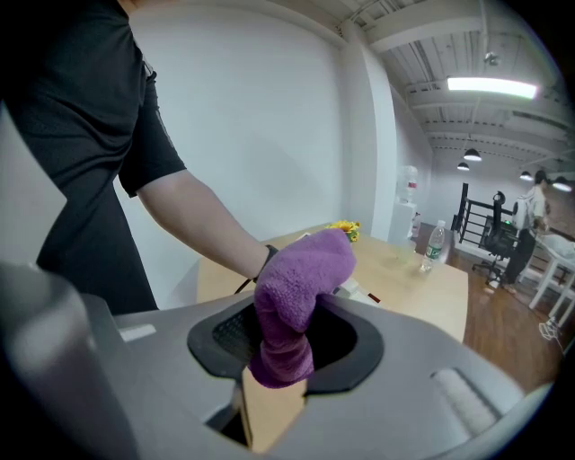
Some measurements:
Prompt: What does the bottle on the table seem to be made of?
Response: Clear plastic

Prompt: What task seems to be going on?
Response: A soft purple cloth is being held at the gripper, perhaps being handed over or picked up.

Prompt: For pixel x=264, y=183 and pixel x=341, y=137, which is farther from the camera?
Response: pixel x=341, y=137

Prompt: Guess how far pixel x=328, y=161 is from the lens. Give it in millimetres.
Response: about 1005 millimetres

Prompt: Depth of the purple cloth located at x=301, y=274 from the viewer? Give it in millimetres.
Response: about 82 millimetres

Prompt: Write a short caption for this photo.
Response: A gripper's view of a fuzzy item held above a light table in a white-walled room, with a person standing close by.

